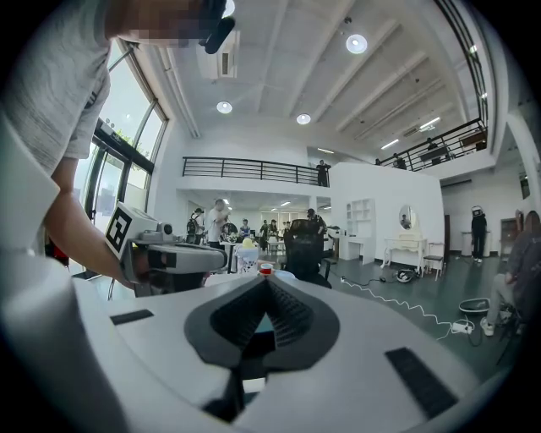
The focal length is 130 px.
1. what depth is pixel (x=363, y=229) at
(in metres) Answer in a sentence.
I'd say 3.38 m.
2. what depth is pixel (x=318, y=132) at
(in metres) Answer in a sentence.
I'd say 5.20 m.
3. what depth is pixel (x=334, y=197) at
(in metres) Answer in a sentence.
I'd say 4.66 m.
4. what depth is pixel (x=352, y=225) at
(in metres) Answer in a sentence.
I'd say 3.79 m.
5. what depth is pixel (x=353, y=270) at
(in metres) Answer in a sentence.
I'd say 2.63 m.
6. what depth is pixel (x=178, y=186) at
(in metres) Answer in a sentence.
I'd say 3.90 m.
7. I'd like to know the distance between pixel (x=352, y=225) and pixel (x=363, y=229). (in metres) Tell me briefly.
Around 0.45 m, point to point.
